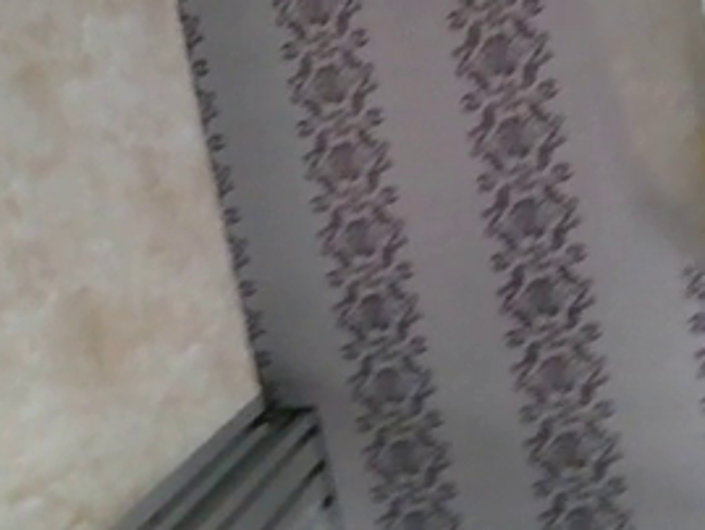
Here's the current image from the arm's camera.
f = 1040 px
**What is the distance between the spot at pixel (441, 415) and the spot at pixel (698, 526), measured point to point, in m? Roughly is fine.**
Looks like 0.20 metres.

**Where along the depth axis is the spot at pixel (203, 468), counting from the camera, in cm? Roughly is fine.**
Estimated at 70 centimetres.

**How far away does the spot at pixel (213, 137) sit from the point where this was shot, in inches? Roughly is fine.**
The spot at pixel (213, 137) sits about 32 inches away.

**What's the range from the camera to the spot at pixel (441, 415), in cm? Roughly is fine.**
Roughly 81 centimetres.

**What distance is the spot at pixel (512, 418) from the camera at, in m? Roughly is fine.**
Looks like 0.79 metres.

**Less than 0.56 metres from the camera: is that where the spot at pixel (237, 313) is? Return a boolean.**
false

